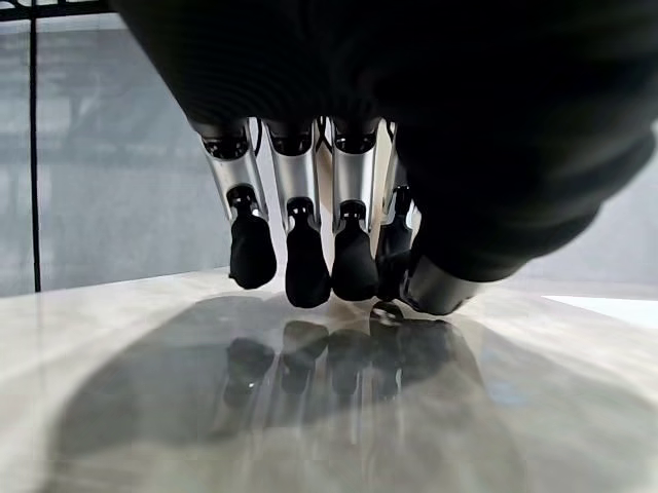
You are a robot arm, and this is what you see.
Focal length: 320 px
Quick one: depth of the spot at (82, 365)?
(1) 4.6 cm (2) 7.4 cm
2

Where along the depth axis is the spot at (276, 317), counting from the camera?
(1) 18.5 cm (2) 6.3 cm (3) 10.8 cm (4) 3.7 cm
3

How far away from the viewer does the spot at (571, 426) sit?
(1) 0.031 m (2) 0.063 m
2

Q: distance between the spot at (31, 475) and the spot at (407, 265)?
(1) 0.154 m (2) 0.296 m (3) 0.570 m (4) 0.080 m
4

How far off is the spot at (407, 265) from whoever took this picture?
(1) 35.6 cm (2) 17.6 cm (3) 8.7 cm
3

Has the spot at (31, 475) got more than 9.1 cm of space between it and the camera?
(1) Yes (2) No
2

